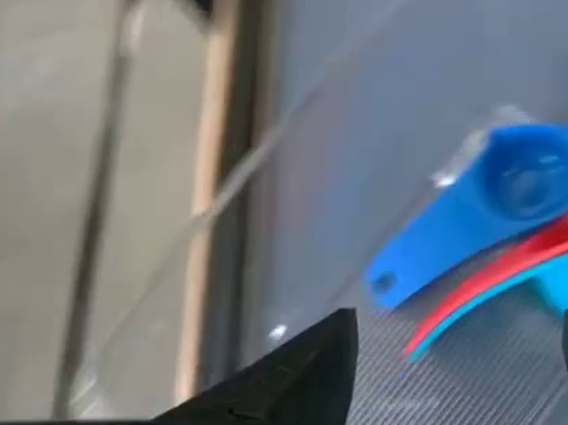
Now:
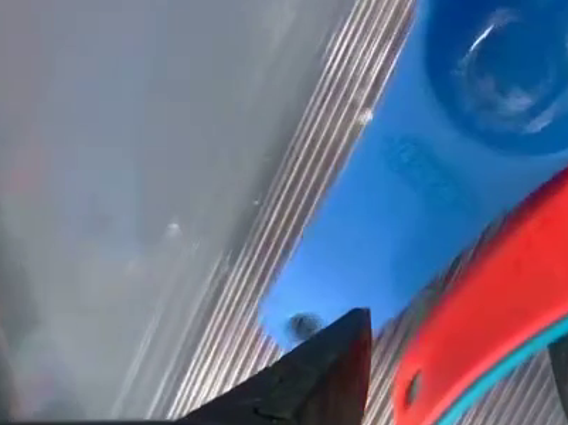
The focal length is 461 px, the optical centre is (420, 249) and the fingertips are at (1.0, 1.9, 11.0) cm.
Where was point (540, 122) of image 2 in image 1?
[532, 210]
